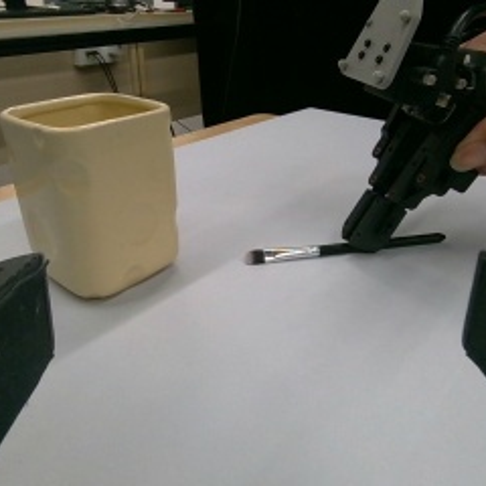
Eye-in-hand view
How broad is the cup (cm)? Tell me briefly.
A gripper closing on the cup needs an opening of about 9.7 centimetres.
